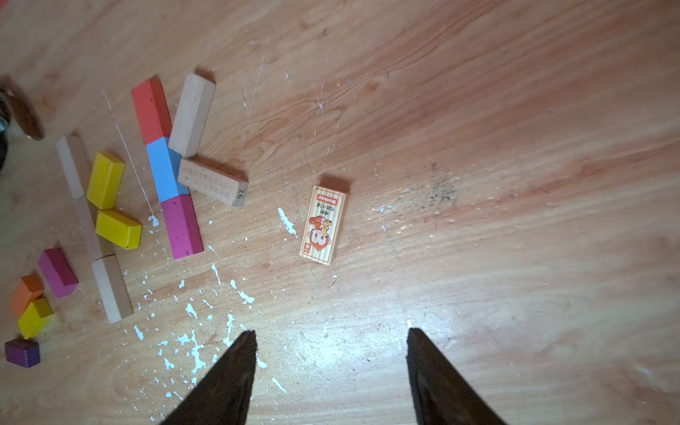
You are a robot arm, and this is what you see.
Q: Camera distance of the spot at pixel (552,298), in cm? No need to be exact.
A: ~17 centimetres
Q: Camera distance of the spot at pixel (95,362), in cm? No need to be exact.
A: ~34 centimetres
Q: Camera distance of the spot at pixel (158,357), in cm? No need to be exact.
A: ~30 centimetres
